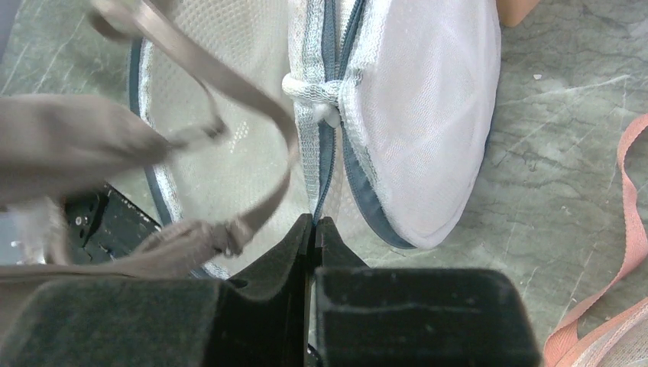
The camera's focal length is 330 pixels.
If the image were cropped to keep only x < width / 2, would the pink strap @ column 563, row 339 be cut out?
yes
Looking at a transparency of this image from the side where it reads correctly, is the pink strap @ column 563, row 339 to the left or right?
right
